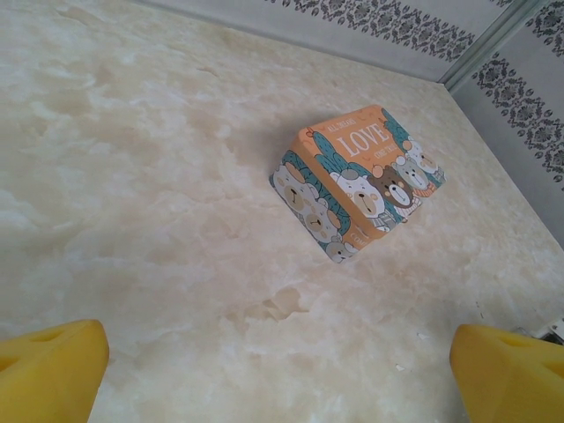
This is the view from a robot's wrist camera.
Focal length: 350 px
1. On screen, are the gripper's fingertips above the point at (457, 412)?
Yes
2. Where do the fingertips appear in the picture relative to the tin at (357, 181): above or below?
Below
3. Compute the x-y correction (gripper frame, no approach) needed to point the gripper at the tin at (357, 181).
7.5 cm right; 4.5 cm down
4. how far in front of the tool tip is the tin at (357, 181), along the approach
Roughly 24.4 cm
